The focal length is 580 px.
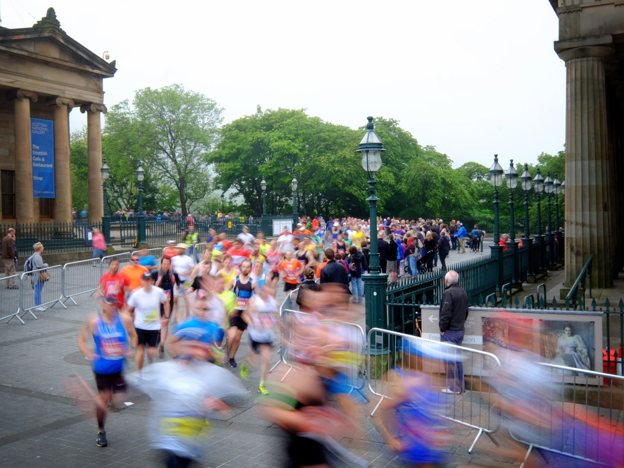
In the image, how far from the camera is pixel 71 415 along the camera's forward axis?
8.12m

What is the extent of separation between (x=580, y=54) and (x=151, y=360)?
14.8 metres

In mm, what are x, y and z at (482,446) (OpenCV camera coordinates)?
(1971, 2465, 6795)

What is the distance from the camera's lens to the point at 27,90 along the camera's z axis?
30816 mm

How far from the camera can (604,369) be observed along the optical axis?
903cm

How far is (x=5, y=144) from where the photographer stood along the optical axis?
33649 mm

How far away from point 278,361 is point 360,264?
23.4 feet

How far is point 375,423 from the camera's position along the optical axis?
25.0 ft

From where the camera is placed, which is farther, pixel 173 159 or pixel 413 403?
pixel 173 159

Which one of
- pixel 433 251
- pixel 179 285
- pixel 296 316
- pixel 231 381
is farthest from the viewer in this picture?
pixel 433 251

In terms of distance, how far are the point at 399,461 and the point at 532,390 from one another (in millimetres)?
1650

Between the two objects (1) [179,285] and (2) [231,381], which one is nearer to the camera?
(2) [231,381]

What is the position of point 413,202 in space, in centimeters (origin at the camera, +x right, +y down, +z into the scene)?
(1144, -352, 6589)

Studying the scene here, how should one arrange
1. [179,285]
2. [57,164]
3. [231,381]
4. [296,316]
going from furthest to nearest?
[57,164] → [179,285] → [296,316] → [231,381]

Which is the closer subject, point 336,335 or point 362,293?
point 336,335

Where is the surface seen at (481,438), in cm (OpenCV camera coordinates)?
(204, 247, 708)

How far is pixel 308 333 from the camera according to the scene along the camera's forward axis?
559 centimetres

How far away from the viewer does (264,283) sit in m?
10.8

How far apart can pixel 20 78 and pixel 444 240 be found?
2341 centimetres

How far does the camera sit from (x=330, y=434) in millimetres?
5067

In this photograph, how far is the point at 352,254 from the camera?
17280 millimetres

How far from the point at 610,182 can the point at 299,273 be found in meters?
12.5

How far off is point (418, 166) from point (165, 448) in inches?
2397
